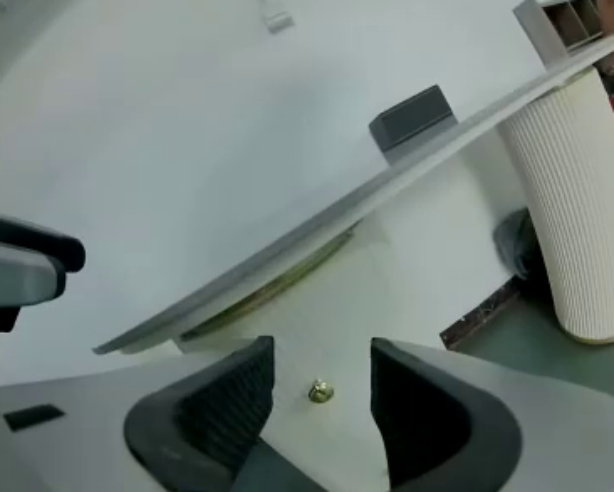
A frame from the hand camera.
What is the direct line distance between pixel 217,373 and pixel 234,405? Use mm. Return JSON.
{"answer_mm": 14}
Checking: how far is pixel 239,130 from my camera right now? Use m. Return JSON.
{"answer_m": 0.703}
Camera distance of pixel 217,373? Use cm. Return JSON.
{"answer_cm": 7.6}
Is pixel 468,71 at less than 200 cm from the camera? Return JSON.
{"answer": true}
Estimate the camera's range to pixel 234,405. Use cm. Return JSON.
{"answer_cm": 7.9}
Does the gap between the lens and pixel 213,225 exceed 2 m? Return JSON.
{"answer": false}
